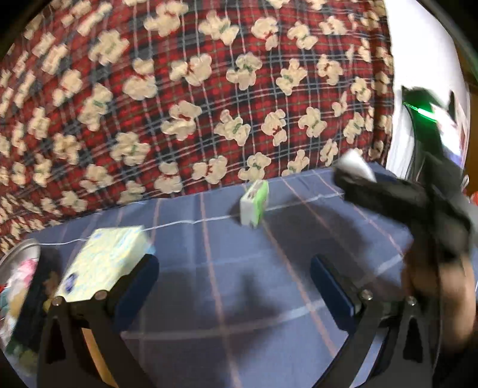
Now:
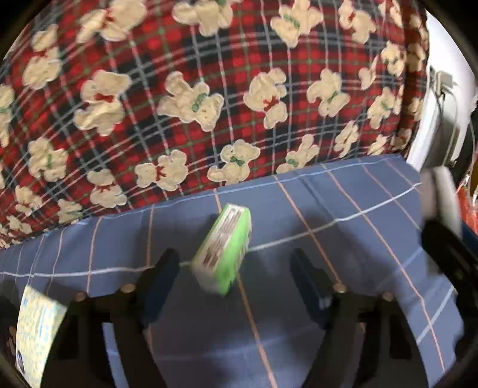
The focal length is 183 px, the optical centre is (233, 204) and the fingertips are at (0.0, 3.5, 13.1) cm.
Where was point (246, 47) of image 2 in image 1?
[263, 97]
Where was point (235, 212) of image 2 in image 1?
[261, 183]
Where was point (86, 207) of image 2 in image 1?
[148, 190]
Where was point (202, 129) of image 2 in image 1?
[237, 144]
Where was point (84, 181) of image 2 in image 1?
[156, 169]
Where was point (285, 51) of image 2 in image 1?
[284, 98]
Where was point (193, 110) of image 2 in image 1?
[233, 133]
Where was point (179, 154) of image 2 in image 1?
[223, 159]
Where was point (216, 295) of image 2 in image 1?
[250, 223]
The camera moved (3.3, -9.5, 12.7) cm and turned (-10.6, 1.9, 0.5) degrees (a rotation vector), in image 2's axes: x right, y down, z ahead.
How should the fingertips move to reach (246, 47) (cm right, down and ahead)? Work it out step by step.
Same point in image 1: (263, 97)
Lens distortion: too large to triangulate
Depth by eye ≈ 14.1 cm
Right of the camera ≈ 1.4 cm
Down from the camera ≈ -16.7 cm
From the fingertips = (right, down, depth) − fingertips = (1.4, -16.7, 14.1) − (0.0, 3.5, 13.1) = (1.4, -20.2, 1.0) cm
If I closed now, would that point be between the fingertips? no
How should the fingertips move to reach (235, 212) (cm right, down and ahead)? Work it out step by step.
Same point in image 1: (261, 183)
Lens distortion: small
With the camera's turn undone = (261, 183) rotated by (10.6, -1.9, -0.5) degrees = (255, 147)
Shift in y = 147 − 212 = -65 px
Pixels from centre = 147 − 204 = -57 px
Depth = (focal length × move down − pixels from centre × move ahead) ÷ shift = (183 × (-9.5) − (-57) × 12.7) ÷ (-65) = (-1738.5 − (-723.9)) ÷ (-65) = -1014.6 ÷ (-65) = 15.6 cm
Right of the camera = (x − centre x) × depth ÷ focal length = (235 − 233) × 15.6 ÷ 183 = 0.2 cm
Down from the camera = (y − centre y) × depth ÷ focal length = (212 − 204) × 15.6 ÷ 183 = 0.7 cm
From the fingertips = (right, down, depth) − fingertips = (0.2, 0.7, 15.6) − (0.0, 3.5, 13.1) = (0.2, -2.8, 2.5) cm
If I closed now, would that point be between the fingertips? no
